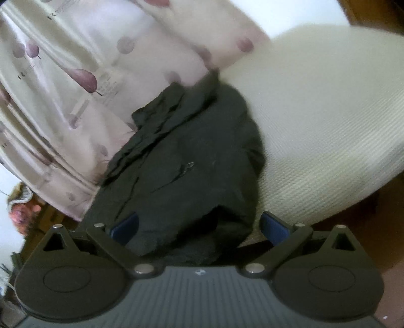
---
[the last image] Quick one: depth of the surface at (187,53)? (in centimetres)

58.2 centimeters

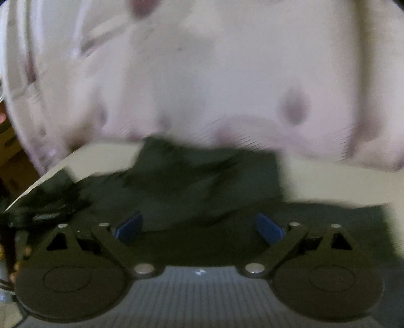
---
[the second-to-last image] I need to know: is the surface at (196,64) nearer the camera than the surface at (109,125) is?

Yes

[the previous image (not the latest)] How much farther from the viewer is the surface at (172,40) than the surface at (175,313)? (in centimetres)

50.7 centimeters

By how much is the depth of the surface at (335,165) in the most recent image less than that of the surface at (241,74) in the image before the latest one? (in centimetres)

13.6 centimeters

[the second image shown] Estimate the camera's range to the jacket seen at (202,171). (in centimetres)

27.4 centimeters

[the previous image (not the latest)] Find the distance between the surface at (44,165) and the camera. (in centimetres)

91.4 centimeters

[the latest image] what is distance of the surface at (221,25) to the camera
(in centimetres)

23.6 centimeters

